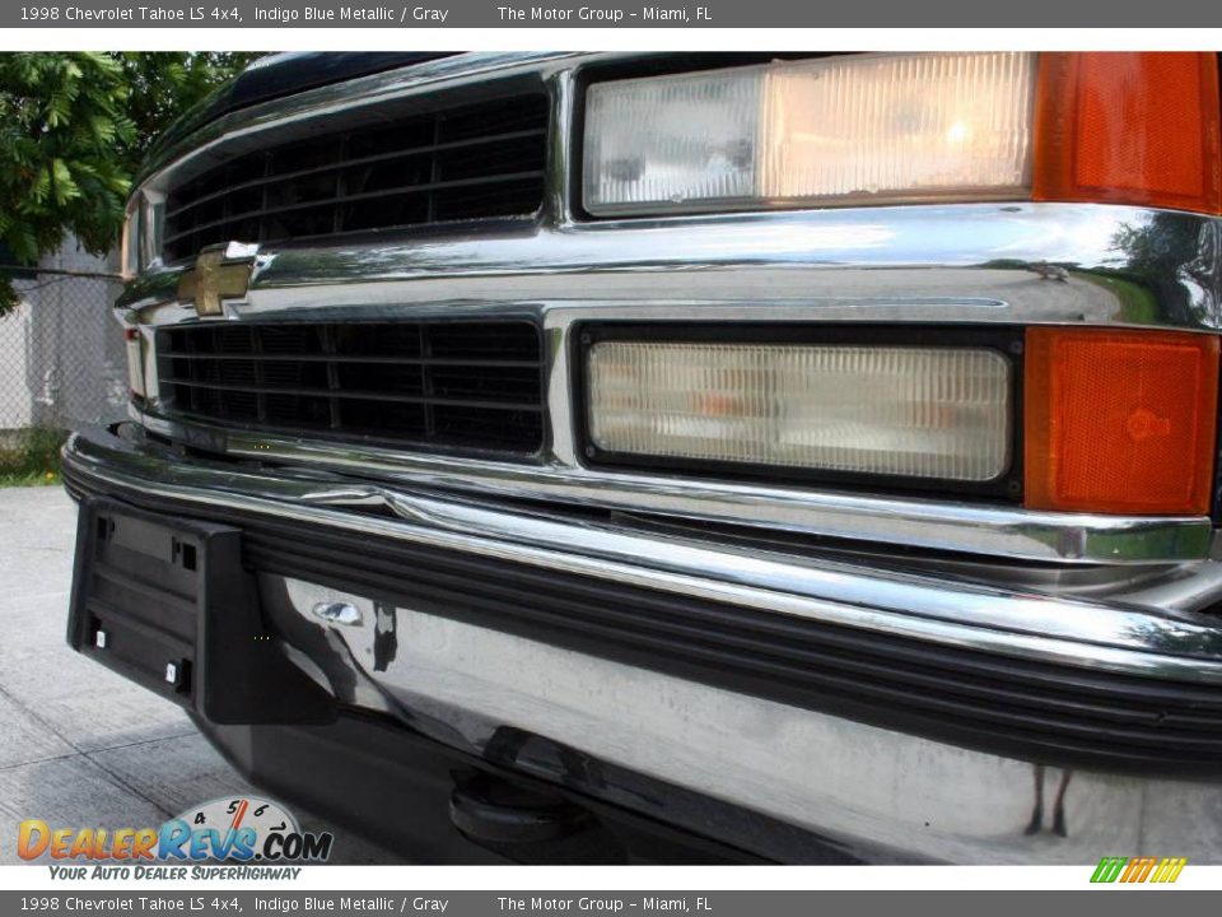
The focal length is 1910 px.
(1) Estimate the distance between the camera and the black license plate bracket. In feet, please. Answer in JSON.
Solution: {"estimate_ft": 5.9}
(2) Estimate the distance between the camera and the gold chevrolet bowtie emblem. In feet, please. Answer in JSON.
Solution: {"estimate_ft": 6.3}
(3) Estimate the distance between the camera and the headlight lens @ [812, 133]. In feet, please. Answer in JSON.
Solution: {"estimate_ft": 4.8}
(4) Estimate the distance between the camera and the point at [787, 167]. In feet, please. Answer in JSON.
Solution: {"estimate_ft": 4.9}
(5) Estimate the distance between the camera and the point at [91, 600]. In feet, please. Answer in JSON.
Solution: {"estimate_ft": 6.5}
(6) Estimate the distance between the camera and the point at [772, 534]. In feet, please. Answer in JSON.
Solution: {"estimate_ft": 4.9}
